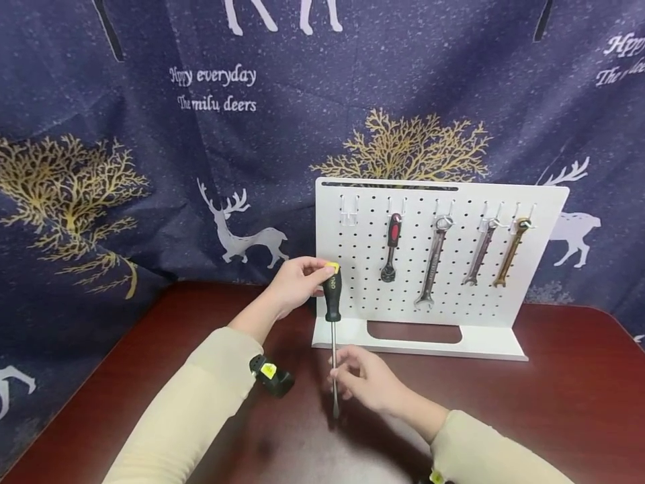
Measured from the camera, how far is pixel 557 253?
610mm

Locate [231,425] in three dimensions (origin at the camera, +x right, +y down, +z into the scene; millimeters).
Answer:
(-139, 312, 489)

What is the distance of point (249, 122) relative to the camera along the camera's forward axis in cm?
46.5

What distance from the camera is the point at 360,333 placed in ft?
2.049

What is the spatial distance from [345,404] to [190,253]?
0.441 metres

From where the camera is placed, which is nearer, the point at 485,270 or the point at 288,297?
the point at 288,297

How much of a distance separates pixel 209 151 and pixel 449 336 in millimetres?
567

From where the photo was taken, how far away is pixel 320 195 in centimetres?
52.5

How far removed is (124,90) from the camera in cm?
51.1

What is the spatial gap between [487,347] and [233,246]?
1.737ft

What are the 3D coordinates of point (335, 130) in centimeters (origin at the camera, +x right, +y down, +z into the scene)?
(1.9, -18.0, 45.8)

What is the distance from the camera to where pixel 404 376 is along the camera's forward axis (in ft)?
1.762

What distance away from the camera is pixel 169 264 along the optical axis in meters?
0.678

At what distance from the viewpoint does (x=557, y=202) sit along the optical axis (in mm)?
477

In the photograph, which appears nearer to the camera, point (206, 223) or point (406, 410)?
point (406, 410)

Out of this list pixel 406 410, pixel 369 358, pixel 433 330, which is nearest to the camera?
pixel 406 410

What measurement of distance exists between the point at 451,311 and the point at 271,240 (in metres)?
0.393

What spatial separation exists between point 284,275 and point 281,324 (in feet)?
0.824

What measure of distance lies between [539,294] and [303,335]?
1.716 ft

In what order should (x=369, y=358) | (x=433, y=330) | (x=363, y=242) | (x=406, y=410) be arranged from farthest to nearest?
(x=433, y=330) > (x=363, y=242) > (x=369, y=358) > (x=406, y=410)

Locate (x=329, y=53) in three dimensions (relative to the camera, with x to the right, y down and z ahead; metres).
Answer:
(0.009, -0.270, 0.405)

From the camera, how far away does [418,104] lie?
1.420 feet

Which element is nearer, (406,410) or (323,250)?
(406,410)
